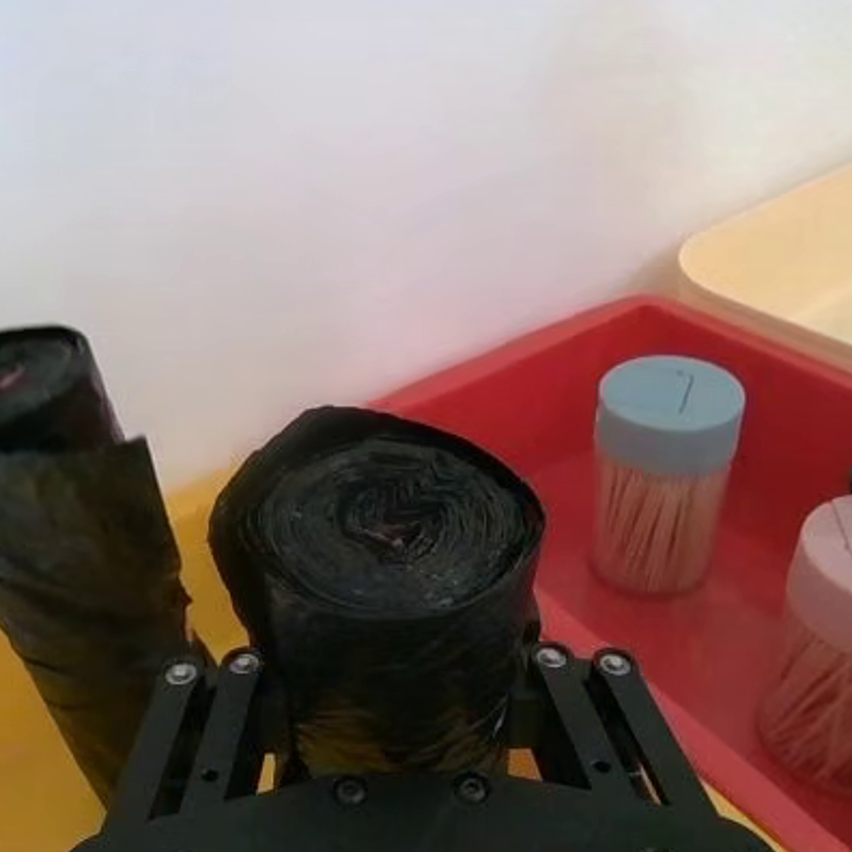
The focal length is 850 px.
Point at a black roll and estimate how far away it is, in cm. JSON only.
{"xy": [375, 541], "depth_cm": 13.9}
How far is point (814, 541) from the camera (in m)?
0.236
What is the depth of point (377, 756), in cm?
14.4
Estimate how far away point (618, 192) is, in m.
0.383
